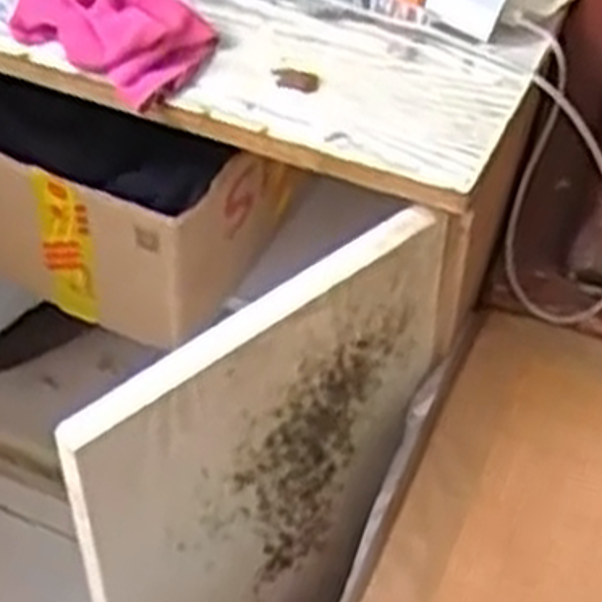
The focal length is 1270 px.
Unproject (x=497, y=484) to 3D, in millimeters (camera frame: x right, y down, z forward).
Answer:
(162, 151, 1051)

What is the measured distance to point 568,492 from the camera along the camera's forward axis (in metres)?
1.05

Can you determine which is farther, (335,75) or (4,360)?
(4,360)

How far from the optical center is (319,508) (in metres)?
1.12

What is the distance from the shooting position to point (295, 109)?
1023 millimetres

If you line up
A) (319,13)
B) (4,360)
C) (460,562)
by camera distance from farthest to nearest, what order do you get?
1. (4,360)
2. (319,13)
3. (460,562)

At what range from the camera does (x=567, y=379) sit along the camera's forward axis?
1.11 metres

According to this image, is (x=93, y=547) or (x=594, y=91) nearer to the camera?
(x=93, y=547)

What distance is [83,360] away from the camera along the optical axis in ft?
5.04

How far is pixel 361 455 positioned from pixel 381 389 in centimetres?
7.8

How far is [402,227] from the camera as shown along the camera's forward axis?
962 millimetres

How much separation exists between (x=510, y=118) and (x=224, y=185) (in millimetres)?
258

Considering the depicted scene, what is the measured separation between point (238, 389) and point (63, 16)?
0.35 m

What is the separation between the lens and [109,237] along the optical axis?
113.0 centimetres

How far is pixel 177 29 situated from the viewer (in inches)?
41.15

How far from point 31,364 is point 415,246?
0.71 meters

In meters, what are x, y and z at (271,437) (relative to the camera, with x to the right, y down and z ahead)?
(-0.024, 0.108, 1.008)

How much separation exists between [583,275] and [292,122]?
328mm

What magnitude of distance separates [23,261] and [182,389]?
0.39m

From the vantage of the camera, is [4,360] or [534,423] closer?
[534,423]

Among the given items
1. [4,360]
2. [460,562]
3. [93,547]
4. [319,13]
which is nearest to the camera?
[93,547]

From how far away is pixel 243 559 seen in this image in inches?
42.91

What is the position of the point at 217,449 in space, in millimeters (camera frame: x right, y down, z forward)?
(-63, 111, 956)
